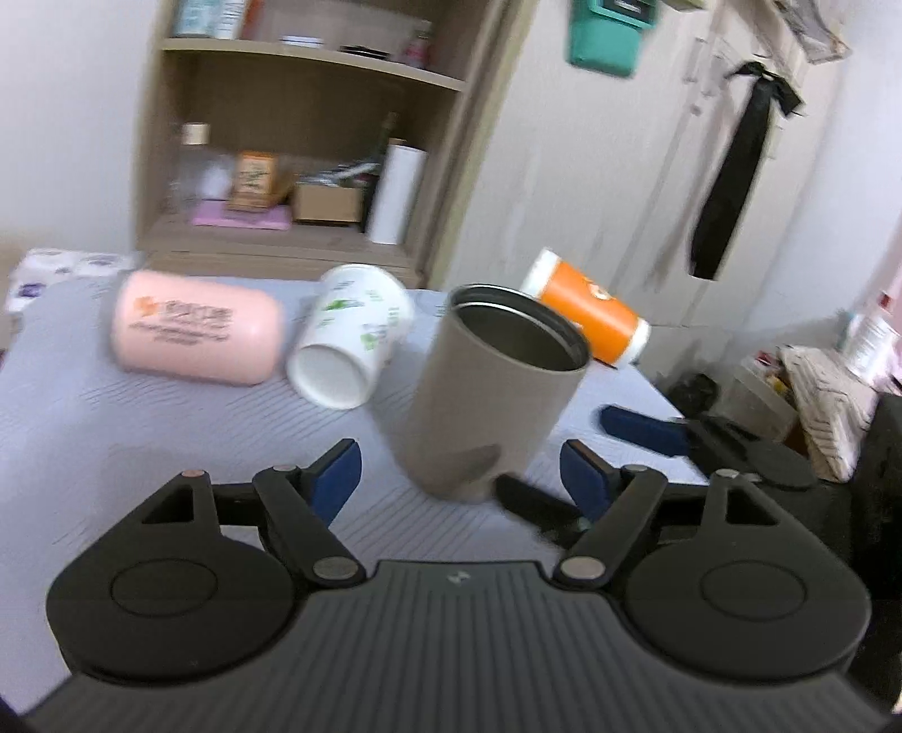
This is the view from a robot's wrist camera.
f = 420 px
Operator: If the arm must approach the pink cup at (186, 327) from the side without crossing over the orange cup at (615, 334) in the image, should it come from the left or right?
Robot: left
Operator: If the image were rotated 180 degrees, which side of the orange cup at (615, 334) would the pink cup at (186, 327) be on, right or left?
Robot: right
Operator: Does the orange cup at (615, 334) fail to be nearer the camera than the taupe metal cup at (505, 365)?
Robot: yes
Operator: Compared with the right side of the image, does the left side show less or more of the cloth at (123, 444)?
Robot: more
